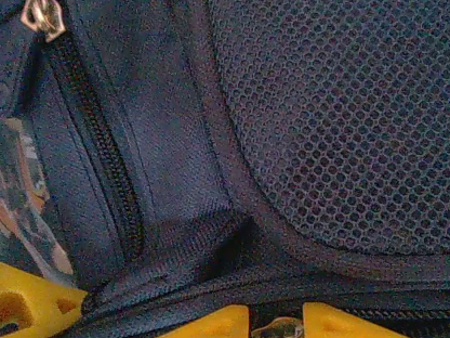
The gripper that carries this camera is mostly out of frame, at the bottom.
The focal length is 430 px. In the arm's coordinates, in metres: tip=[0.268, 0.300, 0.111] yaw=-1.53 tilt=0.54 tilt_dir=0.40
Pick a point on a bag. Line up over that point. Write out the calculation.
Bag: pixel (283, 108)
Spot straight below the gripper: (276, 327)
Offset right in the image ≈ 0.001 m
Offset up in the image ≈ 0.051 m
Image right, in the arm's axes = (cos(yaw), sin(yaw)) = (cos(-1.53), sin(-1.53)) = (0.041, -0.999)
Image up, in the arm's axes = (-sin(yaw), cos(yaw)) = (0.999, 0.041)
Move = offset right * image right + offset up * image up = 0.001 * (0.041, -0.999) + 0.051 * (0.999, 0.041) = (0.051, 0.001) m
Goal = tip + move = (0.268, 0.300) + (0.051, 0.001) = (0.319, 0.301) m
Length of the move = sqrt(0.051^2 + 0.001^2) = 0.051 m
Lined up to begin with (within 0.02 m)? 0.051 >= 0.02, so no
